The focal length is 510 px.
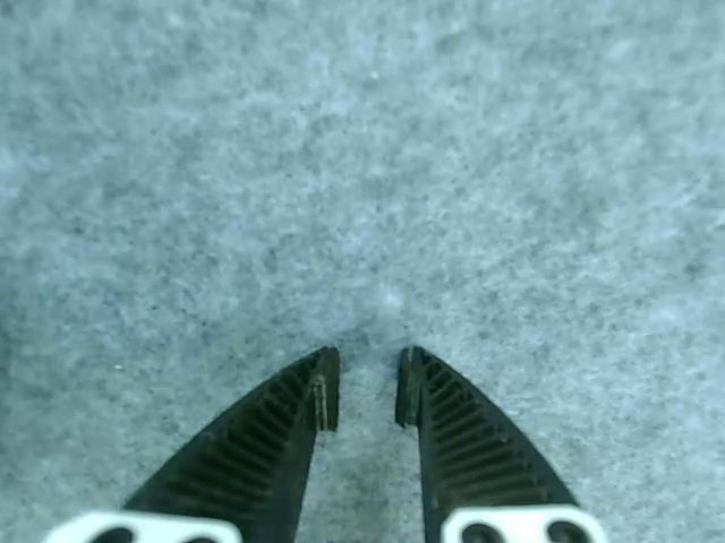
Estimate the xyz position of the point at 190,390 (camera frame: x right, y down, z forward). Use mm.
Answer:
(-46, 29, 126)

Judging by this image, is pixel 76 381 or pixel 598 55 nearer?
pixel 598 55

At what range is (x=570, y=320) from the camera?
11.6cm

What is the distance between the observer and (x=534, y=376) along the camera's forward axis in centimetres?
12.2

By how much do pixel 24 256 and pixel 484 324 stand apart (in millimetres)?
104

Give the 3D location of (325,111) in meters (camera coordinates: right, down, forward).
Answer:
(-0.010, -0.031, 0.099)

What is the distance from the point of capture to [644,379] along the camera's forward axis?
0.399ft

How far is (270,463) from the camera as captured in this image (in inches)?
3.44

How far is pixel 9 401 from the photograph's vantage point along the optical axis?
5.07 inches

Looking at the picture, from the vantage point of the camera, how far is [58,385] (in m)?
0.127

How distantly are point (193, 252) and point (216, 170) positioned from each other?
0.064 ft

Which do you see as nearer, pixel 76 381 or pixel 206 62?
pixel 206 62

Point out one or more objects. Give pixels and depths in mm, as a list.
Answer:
- table covering (363, 136): 100 mm

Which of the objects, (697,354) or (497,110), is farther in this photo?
(697,354)

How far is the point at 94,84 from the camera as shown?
99 millimetres

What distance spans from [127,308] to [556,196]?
0.321ft

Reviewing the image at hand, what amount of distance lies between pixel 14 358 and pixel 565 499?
4.96 inches

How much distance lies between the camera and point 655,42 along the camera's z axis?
0.303ft
